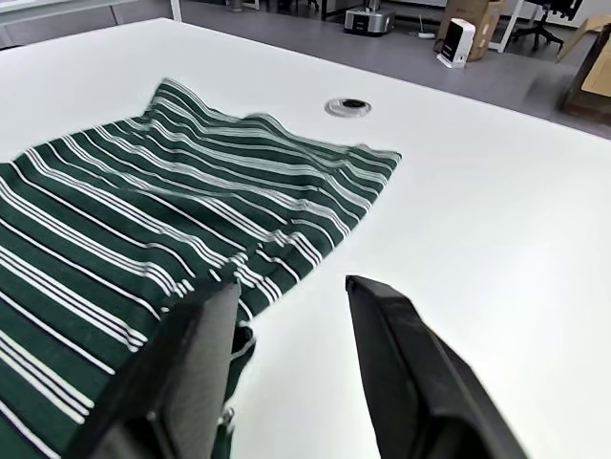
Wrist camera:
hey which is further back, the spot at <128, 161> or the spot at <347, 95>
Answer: The more distant is the spot at <347, 95>.
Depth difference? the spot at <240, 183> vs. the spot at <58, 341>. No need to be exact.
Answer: The gap is 99 mm.
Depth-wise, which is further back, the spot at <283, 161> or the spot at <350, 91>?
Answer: It would be the spot at <350, 91>.
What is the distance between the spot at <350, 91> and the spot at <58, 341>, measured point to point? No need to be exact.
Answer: Roughly 401 mm in a straight line.
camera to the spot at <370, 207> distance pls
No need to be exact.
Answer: 231 mm or so.
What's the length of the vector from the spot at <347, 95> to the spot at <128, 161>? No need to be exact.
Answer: It's about 276 mm.
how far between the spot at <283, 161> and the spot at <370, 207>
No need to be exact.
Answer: About 89 mm, straight-line.
